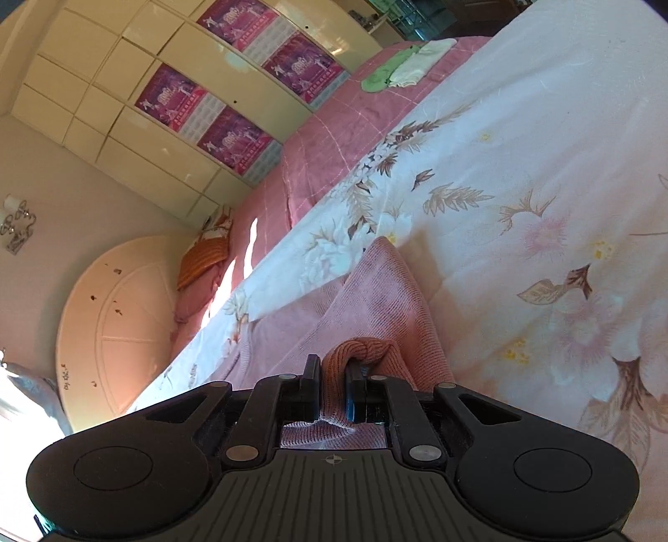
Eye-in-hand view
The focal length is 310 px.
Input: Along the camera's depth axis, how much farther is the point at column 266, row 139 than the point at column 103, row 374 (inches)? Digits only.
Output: 41.8
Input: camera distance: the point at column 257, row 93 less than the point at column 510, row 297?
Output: no
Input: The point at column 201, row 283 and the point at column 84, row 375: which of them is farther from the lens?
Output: point at column 201, row 283
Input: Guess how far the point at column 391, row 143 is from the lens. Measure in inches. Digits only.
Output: 11.5
